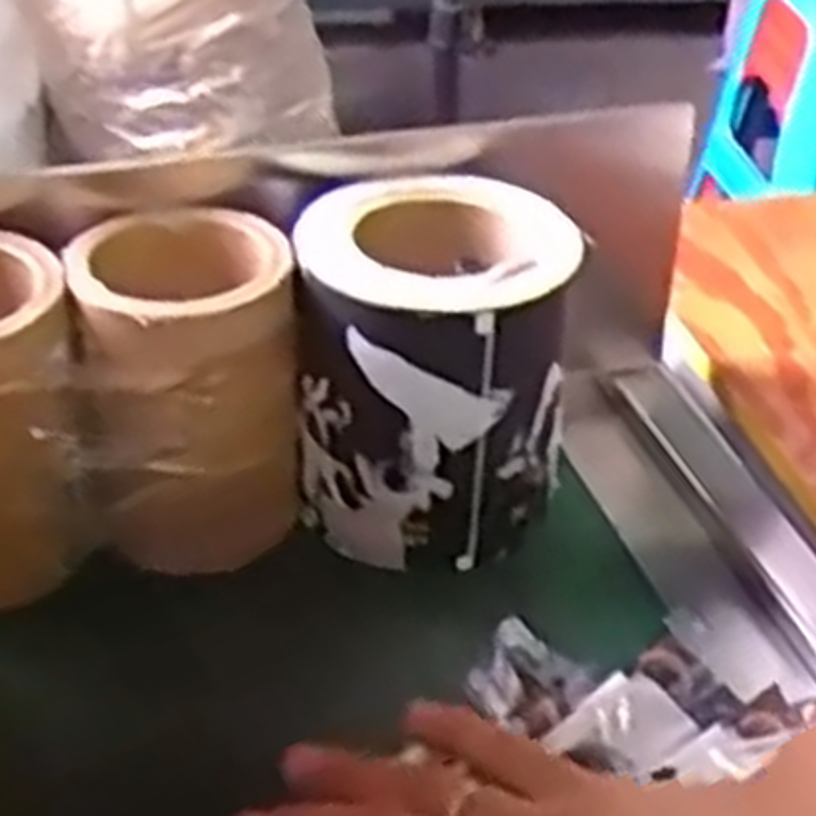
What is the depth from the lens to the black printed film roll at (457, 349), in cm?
66.8
